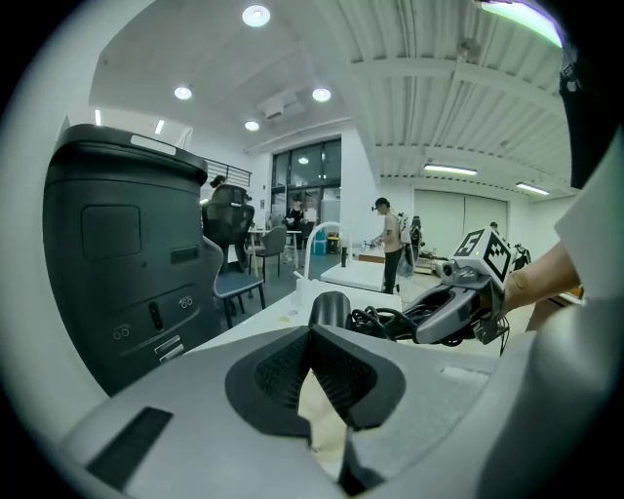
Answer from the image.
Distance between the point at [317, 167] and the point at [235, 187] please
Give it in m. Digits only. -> 5.29
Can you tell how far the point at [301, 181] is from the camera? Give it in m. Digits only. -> 5.89
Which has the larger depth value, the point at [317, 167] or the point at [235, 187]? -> point at [317, 167]
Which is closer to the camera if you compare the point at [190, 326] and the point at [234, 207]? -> point at [190, 326]
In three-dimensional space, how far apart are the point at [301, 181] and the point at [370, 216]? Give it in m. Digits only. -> 3.29
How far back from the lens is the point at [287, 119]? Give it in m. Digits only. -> 4.38
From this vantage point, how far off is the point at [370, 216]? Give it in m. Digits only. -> 4.45
